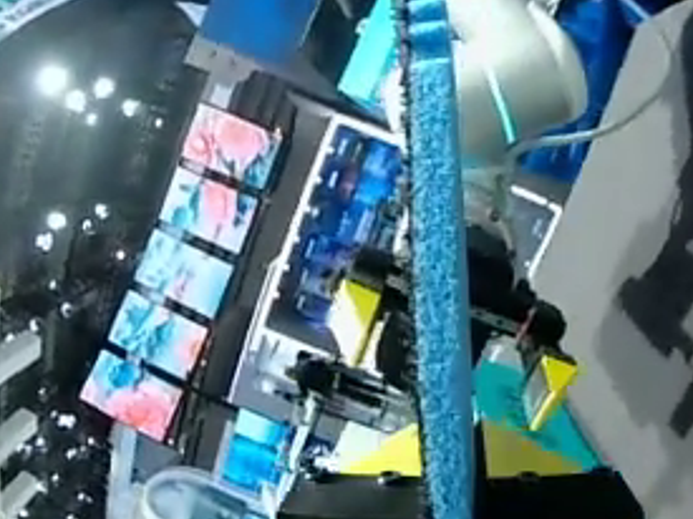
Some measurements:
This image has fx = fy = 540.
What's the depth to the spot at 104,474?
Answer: About 684 cm.
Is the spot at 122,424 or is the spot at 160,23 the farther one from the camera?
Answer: The spot at 122,424.
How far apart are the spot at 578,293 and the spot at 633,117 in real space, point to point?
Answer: About 27 cm.
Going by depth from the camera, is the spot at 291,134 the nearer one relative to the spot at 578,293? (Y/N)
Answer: N.
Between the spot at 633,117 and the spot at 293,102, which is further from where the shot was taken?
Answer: The spot at 293,102.
